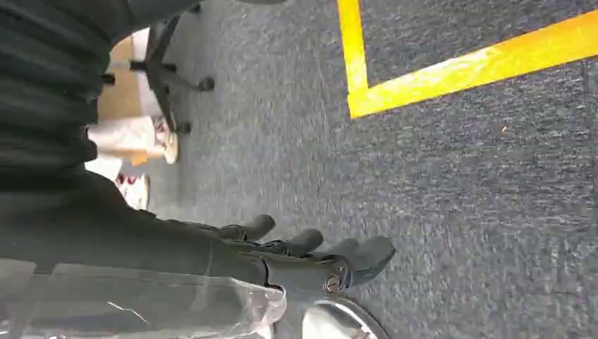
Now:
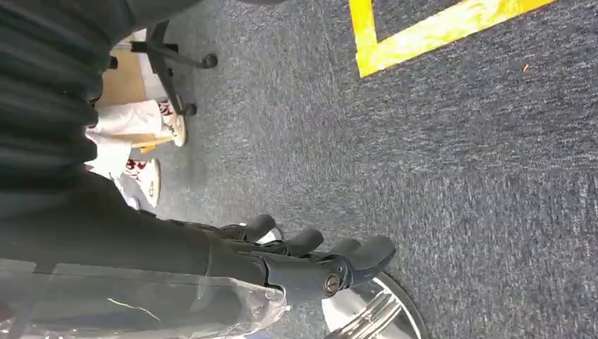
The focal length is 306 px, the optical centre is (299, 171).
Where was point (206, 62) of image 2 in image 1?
[203, 85]
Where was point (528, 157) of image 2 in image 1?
[505, 213]
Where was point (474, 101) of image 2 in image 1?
[457, 154]
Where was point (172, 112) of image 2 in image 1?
[166, 129]
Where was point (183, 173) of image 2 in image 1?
[173, 190]
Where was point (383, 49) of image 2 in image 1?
[373, 94]
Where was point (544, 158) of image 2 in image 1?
[519, 216]
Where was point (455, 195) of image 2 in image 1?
[436, 241]
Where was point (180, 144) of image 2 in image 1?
[171, 161]
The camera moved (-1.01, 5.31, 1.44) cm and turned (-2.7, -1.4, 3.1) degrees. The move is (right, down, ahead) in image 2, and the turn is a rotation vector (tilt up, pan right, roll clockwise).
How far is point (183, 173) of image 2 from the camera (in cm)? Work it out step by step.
Same point in image 1: (173, 190)
Lens distortion: small
Corrected for the turn = (173, 190) rotated by (2.7, 1.4, -3.1) degrees = (183, 182)
Parallax in y = 182 − 173 = 9 px, too small to triangulate
Depth by eye ≈ 174.7 cm
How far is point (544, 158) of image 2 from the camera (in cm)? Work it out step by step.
Same point in image 1: (519, 216)
Lens distortion: small
Corrected for the turn = (519, 216) rotated by (2.7, 1.4, -3.1) degrees = (531, 190)
Parallax in y = 190 − 158 = 32 px
Pixels from centre = 190 − 171 = 19 px
Depth = (focal length × move down − pixels from centre × move ahead) / parallax = (306 × 5.31 − 19 × 1.44) / 32 = (1624.86 − 27.36) / 32 = 1597.5 / 32 = 49.9 cm
